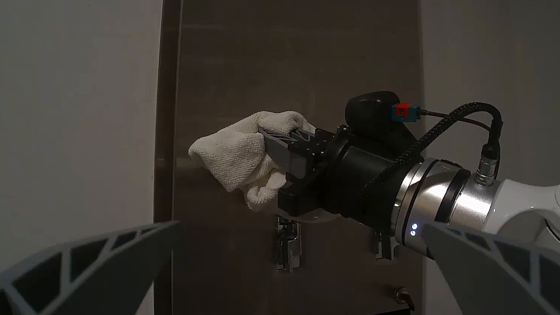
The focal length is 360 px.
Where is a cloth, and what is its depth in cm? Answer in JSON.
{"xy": [232, 154], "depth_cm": 35.9}
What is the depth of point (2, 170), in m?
0.351
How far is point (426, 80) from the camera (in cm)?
54.8
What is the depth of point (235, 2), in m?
0.394
